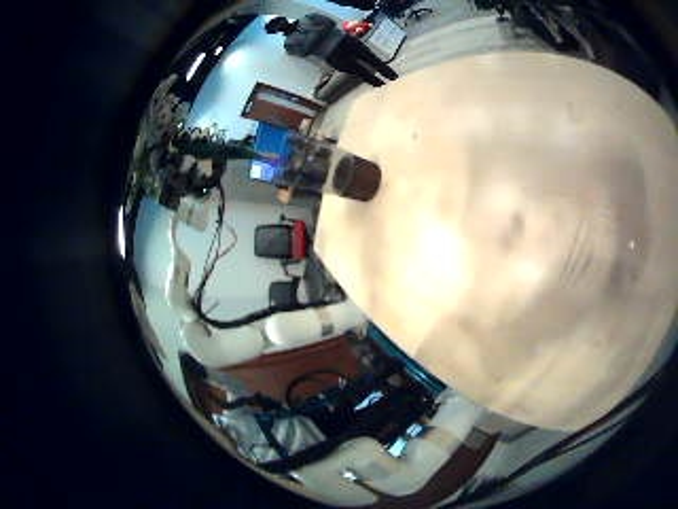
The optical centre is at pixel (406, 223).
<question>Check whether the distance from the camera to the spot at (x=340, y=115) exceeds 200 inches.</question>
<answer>nope</answer>
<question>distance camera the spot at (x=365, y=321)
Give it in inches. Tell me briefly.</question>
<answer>19.1 inches, roughly.</answer>
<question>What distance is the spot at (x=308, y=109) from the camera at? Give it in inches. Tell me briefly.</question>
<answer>112.9 inches from the camera.</answer>
